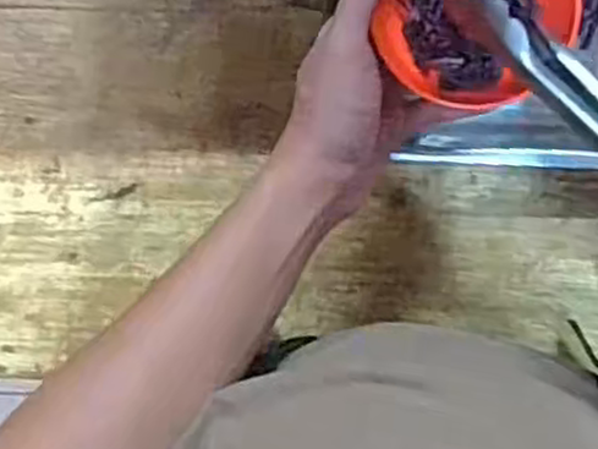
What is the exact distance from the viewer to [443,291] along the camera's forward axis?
26.76 inches

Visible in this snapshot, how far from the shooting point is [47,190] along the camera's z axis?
0.676 metres

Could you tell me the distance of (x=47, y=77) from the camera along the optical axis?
67.7cm

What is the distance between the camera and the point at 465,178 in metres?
0.669

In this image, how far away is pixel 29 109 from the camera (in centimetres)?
67.7

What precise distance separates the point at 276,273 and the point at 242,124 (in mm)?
245

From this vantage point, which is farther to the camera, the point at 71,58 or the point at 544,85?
the point at 71,58

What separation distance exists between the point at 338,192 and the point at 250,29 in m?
0.245

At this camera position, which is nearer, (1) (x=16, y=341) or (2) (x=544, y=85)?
(2) (x=544, y=85)

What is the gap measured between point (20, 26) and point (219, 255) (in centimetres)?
33.5

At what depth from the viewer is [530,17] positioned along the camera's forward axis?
18.85 inches

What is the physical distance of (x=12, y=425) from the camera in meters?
0.405

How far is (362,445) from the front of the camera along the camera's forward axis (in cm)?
37.6

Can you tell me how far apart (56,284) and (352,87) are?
32.1cm

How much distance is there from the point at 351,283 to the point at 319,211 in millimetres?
210

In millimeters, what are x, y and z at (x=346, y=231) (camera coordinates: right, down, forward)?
(34, 5, 668)

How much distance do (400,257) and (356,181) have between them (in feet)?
0.658

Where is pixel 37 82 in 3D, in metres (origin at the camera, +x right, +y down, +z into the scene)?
(-0.201, -0.109, 0.677)

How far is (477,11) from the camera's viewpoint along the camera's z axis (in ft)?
1.557

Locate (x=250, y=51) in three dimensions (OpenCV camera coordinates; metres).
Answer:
(-0.037, -0.131, 0.677)
